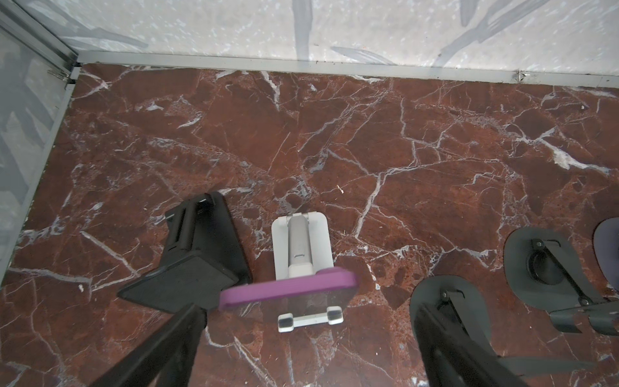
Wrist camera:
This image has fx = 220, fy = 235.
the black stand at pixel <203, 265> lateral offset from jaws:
Left by 8.2 centimetres.
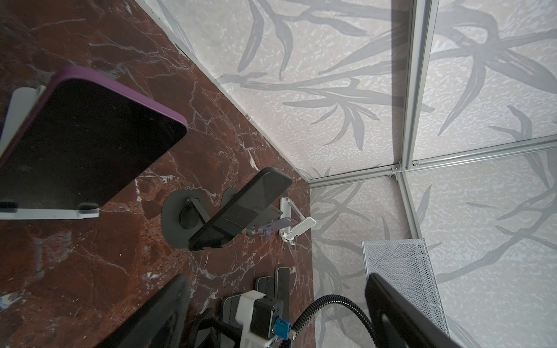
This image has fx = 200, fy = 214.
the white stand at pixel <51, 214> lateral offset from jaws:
Left by 20.2 centimetres.
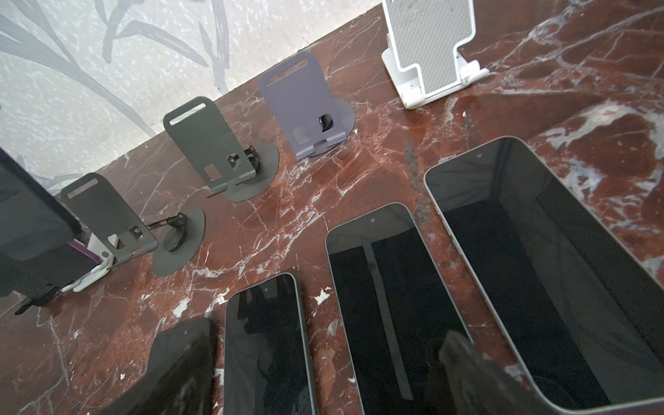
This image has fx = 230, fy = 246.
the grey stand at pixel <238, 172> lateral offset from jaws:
Left by 8.7 centimetres.
